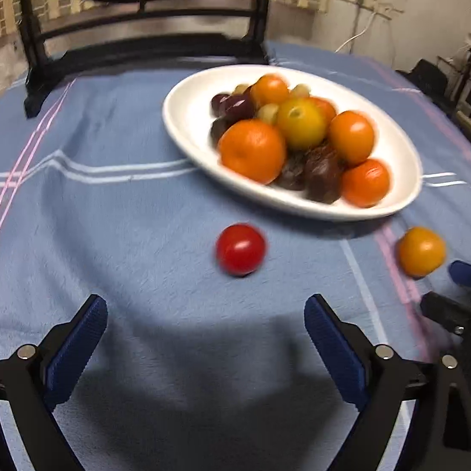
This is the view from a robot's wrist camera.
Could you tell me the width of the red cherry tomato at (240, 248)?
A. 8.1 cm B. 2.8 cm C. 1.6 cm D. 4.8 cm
B. 2.8 cm

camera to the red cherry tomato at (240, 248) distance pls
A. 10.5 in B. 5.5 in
B. 5.5 in

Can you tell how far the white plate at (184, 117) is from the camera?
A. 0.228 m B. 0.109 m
A. 0.228 m

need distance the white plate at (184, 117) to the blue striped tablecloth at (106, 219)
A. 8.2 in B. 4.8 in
B. 4.8 in

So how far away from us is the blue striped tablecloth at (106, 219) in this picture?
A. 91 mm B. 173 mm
B. 173 mm

